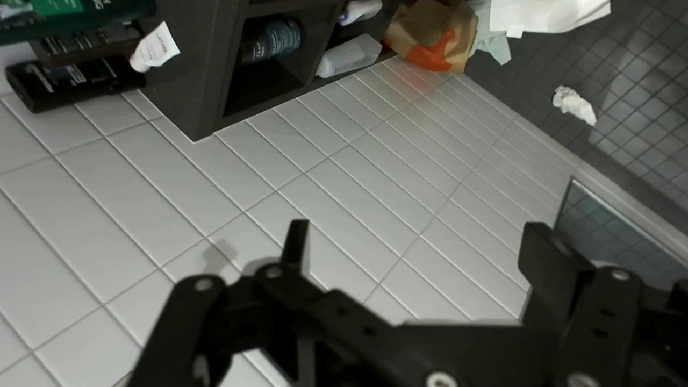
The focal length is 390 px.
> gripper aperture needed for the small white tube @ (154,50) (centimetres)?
4.7 cm
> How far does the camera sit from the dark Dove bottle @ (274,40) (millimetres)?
730 mm
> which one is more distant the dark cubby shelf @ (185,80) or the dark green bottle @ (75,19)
the dark cubby shelf
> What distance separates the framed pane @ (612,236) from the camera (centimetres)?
123.8 cm
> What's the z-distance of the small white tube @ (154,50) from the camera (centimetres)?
59.0 cm
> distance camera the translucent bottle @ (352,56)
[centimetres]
92.8 cm
